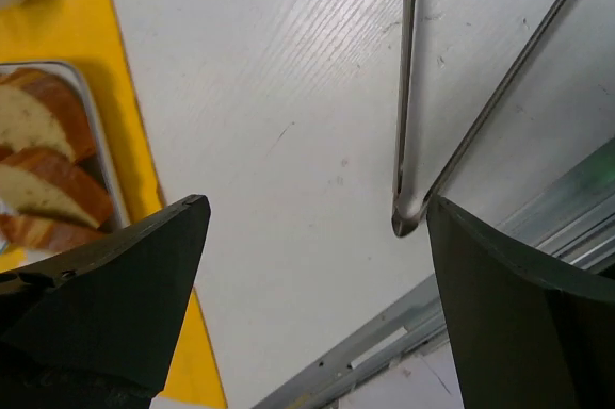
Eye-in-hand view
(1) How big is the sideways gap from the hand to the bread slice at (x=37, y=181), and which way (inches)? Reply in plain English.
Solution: Just about 9.4 inches to the left.
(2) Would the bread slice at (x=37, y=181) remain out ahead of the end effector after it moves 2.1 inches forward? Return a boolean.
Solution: True
